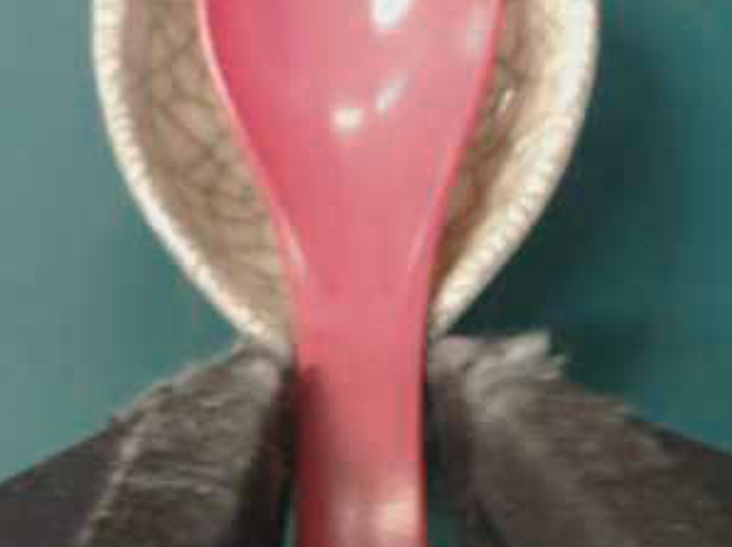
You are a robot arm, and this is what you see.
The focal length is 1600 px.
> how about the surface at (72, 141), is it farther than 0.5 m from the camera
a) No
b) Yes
a
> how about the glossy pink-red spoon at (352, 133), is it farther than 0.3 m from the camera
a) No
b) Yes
a
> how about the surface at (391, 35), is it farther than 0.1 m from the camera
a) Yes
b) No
a
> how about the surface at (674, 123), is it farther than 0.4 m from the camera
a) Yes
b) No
b
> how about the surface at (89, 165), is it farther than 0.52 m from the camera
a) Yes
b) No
b
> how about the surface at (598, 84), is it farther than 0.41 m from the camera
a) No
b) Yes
a
